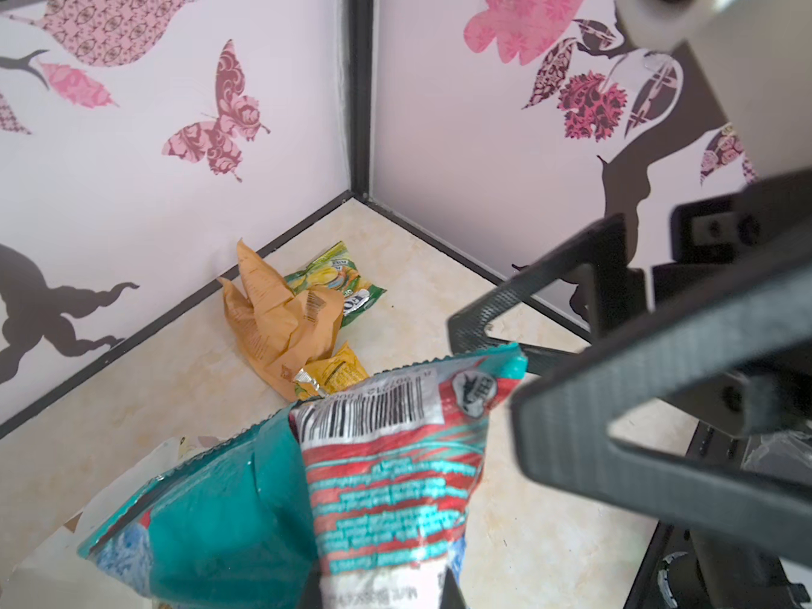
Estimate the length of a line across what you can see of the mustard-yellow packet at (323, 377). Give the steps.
Real size ~ 9.2 cm
Opposite edges: (296, 392), (357, 359)
Apparent size = sqrt((357 - 296)**2 + (392 - 359)**2) = 69 px
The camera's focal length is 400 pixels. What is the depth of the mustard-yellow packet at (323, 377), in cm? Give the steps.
Distance = focal length * real size / apparent size = 400 * 9.2 / 69 = 53.3 cm
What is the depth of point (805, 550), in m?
0.06
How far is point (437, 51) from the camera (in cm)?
62.9
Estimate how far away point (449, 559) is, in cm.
7.1
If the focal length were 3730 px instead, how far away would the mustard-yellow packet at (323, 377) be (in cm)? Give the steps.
Distance = focal length * real size / apparent size = 3730 * 9.2 / 69 = 497.3 cm
